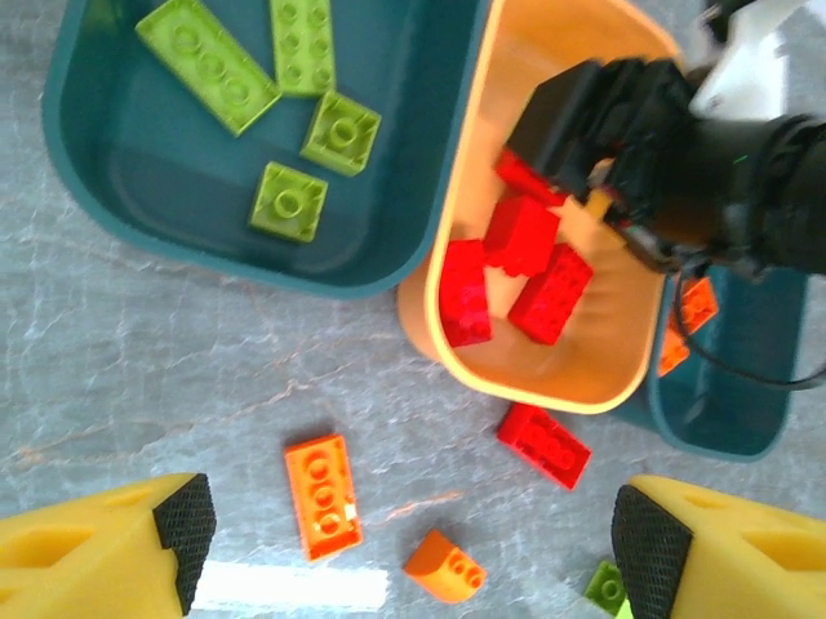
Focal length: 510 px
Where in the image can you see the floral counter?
not found
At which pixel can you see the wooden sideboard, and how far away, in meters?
not visible
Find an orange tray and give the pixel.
<568, 387>
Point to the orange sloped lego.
<445, 568>
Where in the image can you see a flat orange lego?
<323, 497>
